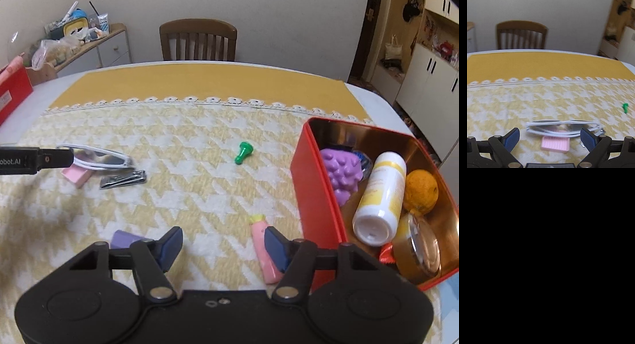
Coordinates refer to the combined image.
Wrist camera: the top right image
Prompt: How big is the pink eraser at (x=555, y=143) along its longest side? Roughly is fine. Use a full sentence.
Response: The maximum extent of the pink eraser at (x=555, y=143) is roughly 4 cm.

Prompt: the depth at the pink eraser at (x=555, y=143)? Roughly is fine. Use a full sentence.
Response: The photo places the pink eraser at (x=555, y=143) at a depth of 18 cm.

